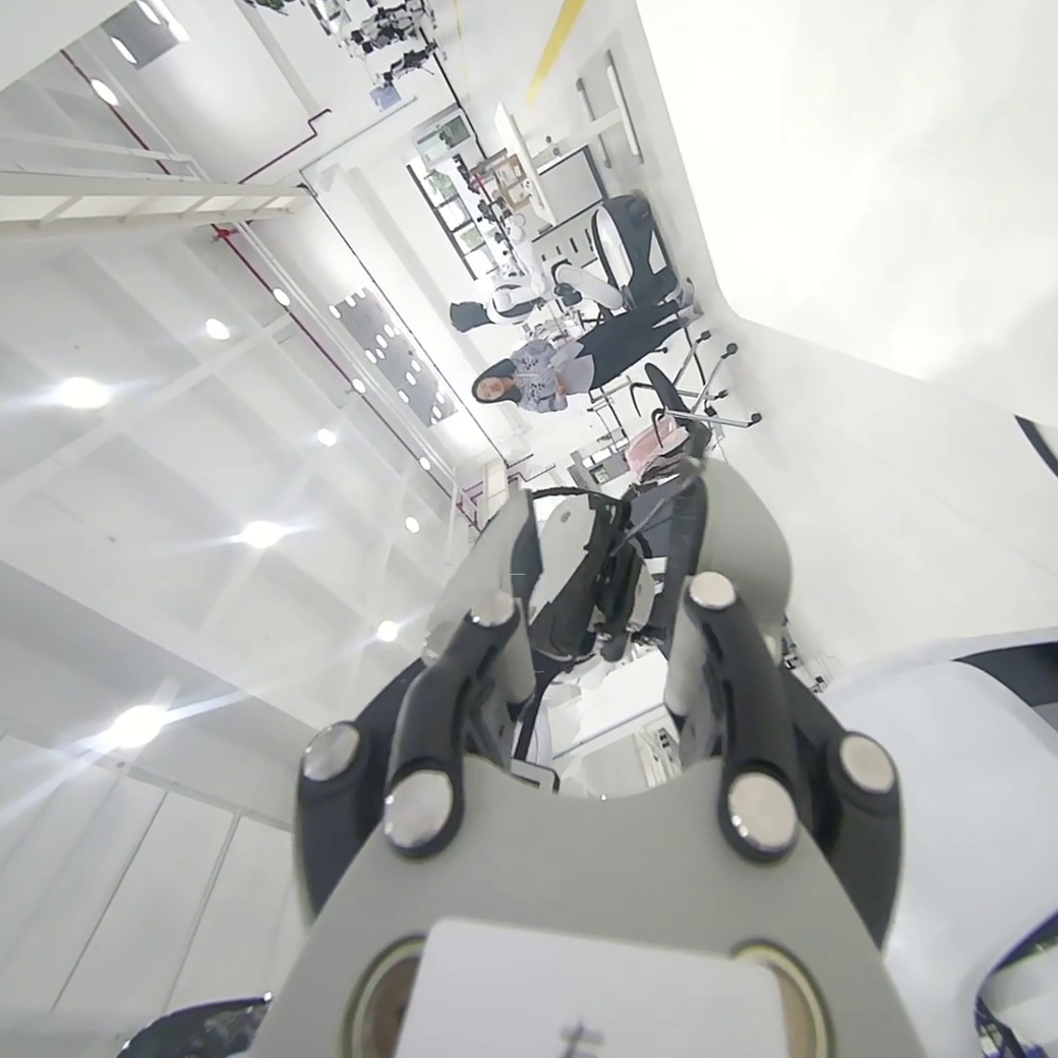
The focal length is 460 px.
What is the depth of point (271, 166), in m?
5.643
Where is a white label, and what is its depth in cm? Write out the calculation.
Pixel: (492, 991)
Opposite edges: (414, 989), (778, 989)
Apparent size = 778 − 414 = 364 px
Actual size ≈ 3.7 cm
Depth = focal length × actual size ÷ apparent size = 460 × 3.7 ÷ 364 = 4.7 cm
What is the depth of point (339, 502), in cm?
583.0
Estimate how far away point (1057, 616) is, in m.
1.288
